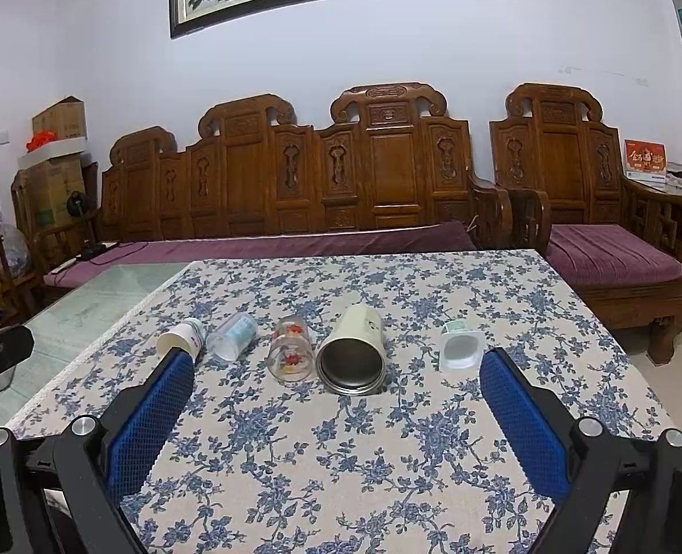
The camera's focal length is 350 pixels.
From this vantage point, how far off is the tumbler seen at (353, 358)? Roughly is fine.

Maybe 0.48 m.

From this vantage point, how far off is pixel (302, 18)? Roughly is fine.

Maybe 1.35 m.

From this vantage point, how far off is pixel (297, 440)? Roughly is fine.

Maybe 0.39 m.

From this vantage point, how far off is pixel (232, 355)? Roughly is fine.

Maybe 0.54 m.

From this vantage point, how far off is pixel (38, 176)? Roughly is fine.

Maybe 1.44 m.

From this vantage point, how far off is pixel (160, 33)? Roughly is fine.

Maybe 1.45 m.

